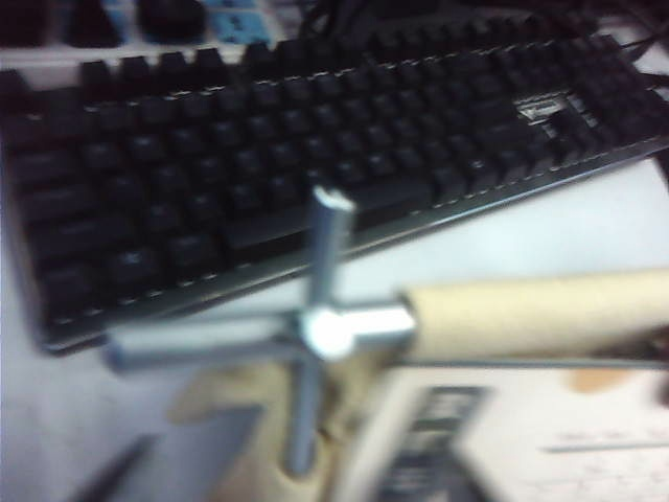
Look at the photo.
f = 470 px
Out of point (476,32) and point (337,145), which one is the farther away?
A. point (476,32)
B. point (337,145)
A.
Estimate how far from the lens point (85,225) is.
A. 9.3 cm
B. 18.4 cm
B.
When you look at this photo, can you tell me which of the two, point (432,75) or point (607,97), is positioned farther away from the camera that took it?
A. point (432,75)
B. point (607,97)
B.
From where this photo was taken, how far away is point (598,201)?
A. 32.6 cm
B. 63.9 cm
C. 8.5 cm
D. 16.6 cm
A.
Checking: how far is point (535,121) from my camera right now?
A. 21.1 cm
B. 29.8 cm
B.
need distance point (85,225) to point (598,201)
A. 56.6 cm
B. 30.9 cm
B.
